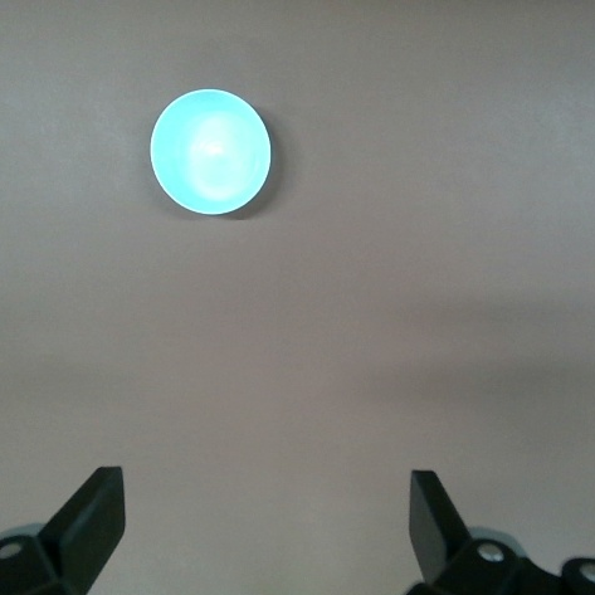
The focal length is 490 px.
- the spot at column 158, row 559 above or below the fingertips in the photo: Below.
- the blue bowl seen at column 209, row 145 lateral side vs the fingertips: Left.
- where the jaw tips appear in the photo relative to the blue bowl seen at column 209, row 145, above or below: Below.
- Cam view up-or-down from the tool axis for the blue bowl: Up.
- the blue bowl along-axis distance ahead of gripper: 377 mm.
